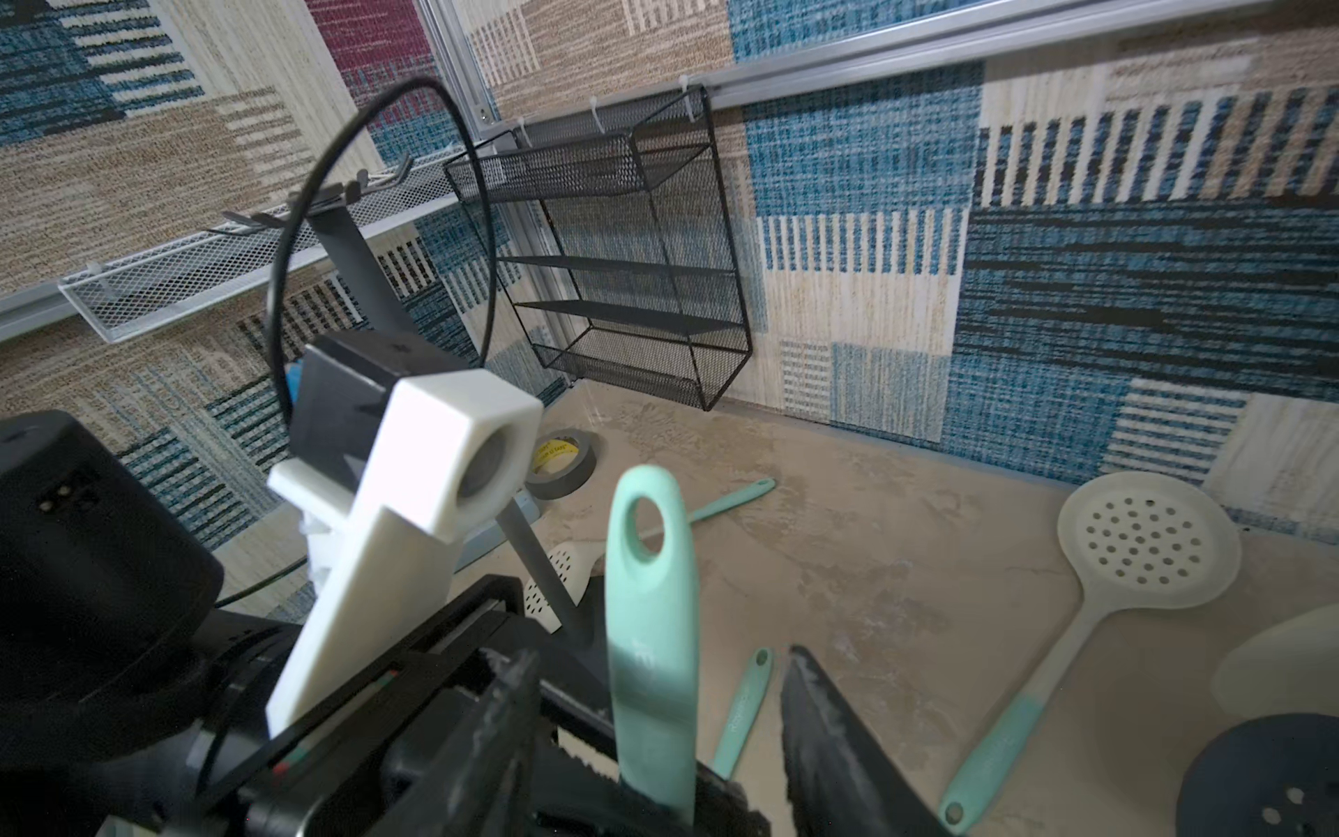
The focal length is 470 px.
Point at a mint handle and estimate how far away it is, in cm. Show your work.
Location: (649, 579)
Edges: (607, 644), (699, 644)
Apparent size = 699 - 607 = 92 px
True size ≈ 2.2 cm
Depth = focal length × true size / apparent size = 470 × 2.2 / 92 = 11.2 cm
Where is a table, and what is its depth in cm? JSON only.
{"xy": [907, 586], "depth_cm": 43.4}
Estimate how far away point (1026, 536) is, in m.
0.440
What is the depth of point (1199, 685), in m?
0.333
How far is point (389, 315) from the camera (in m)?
0.274
